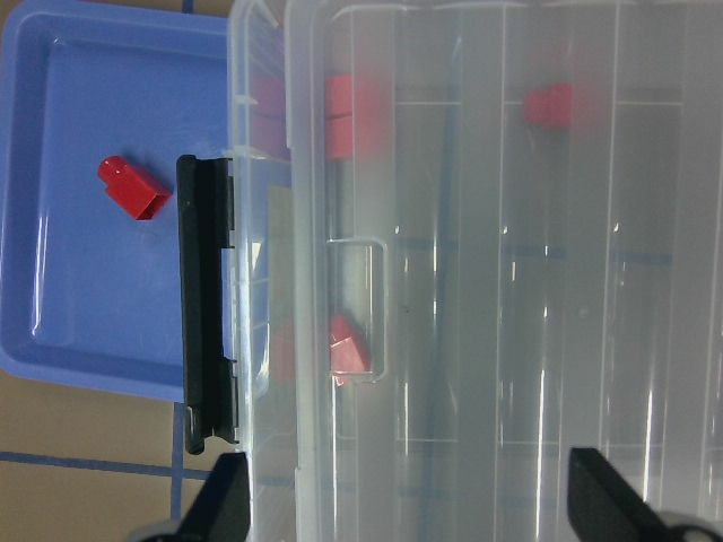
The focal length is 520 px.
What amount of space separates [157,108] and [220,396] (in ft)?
0.934

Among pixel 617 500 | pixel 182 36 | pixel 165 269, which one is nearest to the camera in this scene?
pixel 617 500

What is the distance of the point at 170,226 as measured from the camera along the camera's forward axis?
477 millimetres

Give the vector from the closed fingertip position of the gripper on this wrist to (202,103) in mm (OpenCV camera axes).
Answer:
(-156, -208, 304)

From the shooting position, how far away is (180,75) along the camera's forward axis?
1.516ft

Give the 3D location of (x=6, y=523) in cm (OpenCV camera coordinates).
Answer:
(-35.6, 24.9, 51.6)

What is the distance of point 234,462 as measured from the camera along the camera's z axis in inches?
5.38

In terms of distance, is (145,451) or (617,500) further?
(145,451)

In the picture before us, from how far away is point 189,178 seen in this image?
29.6cm

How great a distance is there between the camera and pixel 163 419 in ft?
1.629

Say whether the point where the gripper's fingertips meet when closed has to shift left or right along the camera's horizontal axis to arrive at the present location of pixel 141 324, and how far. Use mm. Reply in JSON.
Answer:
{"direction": "left", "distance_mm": 219}

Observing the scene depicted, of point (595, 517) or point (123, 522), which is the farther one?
point (123, 522)

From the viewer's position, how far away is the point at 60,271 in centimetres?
48.6

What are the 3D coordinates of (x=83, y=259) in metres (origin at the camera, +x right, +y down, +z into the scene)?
(-0.260, -0.013, 0.484)

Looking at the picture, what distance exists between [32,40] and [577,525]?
53.3 centimetres

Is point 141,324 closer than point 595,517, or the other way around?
point 595,517

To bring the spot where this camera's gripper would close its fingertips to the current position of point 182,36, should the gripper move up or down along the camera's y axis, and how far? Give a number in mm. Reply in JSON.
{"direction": "up", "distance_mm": 256}

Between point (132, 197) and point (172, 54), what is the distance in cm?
13.1

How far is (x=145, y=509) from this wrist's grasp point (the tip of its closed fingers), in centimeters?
45.0

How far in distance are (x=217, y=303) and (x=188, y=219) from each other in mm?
53

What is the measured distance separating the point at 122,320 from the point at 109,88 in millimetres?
210

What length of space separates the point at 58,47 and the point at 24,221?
0.158 metres

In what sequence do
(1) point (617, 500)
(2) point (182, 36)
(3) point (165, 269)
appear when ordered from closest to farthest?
(1) point (617, 500), (2) point (182, 36), (3) point (165, 269)

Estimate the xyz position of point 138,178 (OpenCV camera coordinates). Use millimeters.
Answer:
(-194, -81, 449)

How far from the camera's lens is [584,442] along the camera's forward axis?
1.000 ft

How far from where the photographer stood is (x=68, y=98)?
469 millimetres

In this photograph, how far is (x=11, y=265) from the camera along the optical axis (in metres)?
0.467
